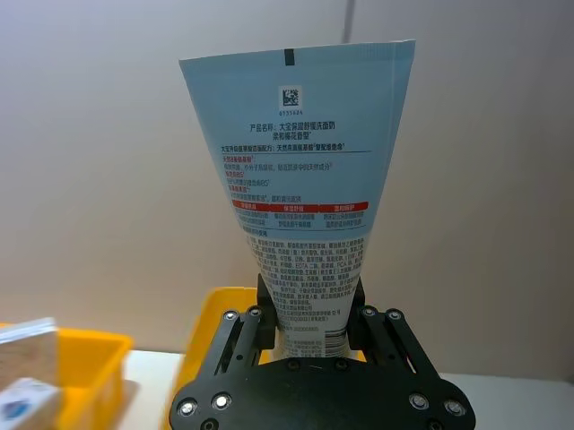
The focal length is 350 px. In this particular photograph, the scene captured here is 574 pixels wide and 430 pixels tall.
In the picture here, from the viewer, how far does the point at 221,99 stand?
0.362 feet

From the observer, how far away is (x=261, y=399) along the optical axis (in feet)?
0.357

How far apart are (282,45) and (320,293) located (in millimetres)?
375

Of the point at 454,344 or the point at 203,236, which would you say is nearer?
the point at 203,236

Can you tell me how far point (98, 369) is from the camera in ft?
1.334

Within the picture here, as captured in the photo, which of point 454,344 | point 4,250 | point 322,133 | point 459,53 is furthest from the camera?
point 454,344

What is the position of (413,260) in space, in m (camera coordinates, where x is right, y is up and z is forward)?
(0.175, -0.064, 0.496)

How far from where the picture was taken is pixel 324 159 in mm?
116

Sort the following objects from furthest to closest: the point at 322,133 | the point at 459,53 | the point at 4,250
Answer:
the point at 4,250 > the point at 459,53 > the point at 322,133

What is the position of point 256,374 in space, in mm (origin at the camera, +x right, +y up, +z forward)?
(-11, -53, 117)

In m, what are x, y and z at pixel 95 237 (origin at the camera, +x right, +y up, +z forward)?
(-0.259, -0.031, 0.470)

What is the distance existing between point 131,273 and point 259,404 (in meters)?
0.430

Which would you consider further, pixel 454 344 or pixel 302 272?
pixel 454 344

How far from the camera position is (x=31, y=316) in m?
0.492

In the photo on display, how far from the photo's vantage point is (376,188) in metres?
0.124

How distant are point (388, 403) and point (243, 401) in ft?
0.147

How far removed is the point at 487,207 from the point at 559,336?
0.800 ft

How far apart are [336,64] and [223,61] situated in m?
0.033

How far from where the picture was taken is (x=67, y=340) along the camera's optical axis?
15.71 inches

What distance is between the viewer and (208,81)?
10.8cm

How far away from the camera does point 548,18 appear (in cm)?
43.2

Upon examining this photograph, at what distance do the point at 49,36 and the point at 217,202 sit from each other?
278 mm

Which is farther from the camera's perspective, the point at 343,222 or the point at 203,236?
the point at 203,236
